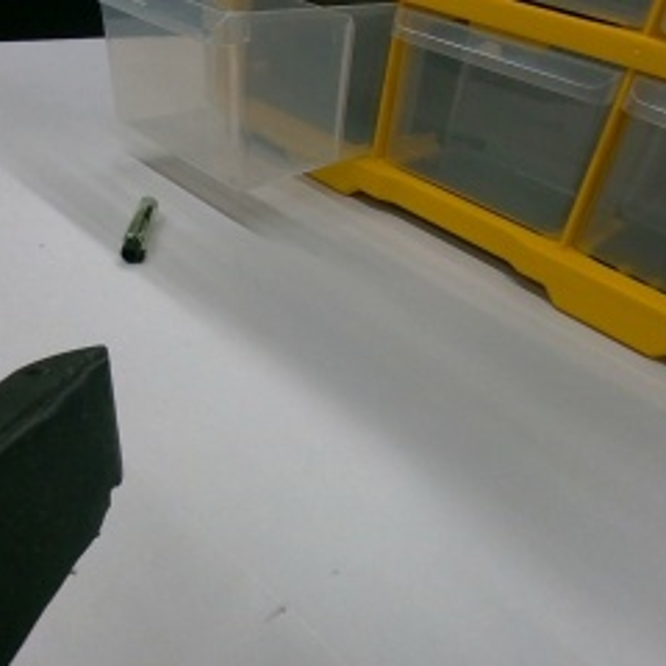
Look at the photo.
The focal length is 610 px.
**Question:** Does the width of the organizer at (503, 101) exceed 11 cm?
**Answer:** no

